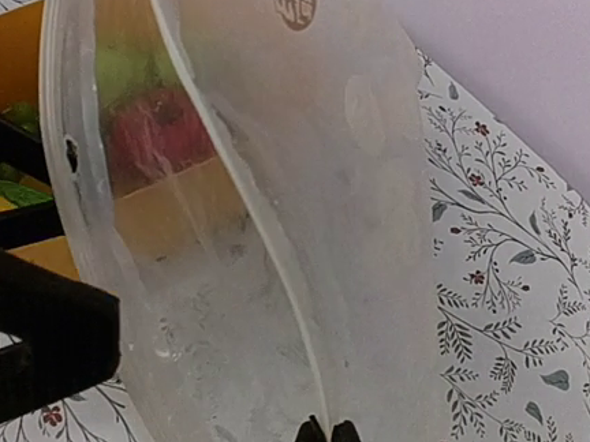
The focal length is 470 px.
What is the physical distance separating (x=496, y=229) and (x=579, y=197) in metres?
0.137

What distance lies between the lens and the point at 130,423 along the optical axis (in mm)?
281

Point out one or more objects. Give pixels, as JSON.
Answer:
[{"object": "zip-top bag", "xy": [294, 178]}, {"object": "zipper", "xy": [239, 183]}]

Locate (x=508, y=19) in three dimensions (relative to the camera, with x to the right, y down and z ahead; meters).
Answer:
(0.225, -0.212, 0.423)

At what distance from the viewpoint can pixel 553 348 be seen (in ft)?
1.158

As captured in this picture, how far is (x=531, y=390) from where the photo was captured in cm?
33.1

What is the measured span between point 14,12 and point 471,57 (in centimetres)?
46.6

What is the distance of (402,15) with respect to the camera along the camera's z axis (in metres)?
0.526

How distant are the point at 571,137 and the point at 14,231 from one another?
506mm

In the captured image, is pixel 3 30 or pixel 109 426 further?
pixel 3 30

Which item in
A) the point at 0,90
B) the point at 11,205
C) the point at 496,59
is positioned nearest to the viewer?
the point at 11,205

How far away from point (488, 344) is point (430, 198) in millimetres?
141

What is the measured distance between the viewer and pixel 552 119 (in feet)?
1.463

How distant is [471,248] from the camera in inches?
15.39

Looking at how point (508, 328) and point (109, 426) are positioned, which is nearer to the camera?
point (109, 426)

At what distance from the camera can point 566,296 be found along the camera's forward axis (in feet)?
1.249

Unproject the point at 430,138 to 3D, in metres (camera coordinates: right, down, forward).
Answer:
(0.137, -0.083, 0.451)

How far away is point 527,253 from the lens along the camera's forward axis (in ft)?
1.308
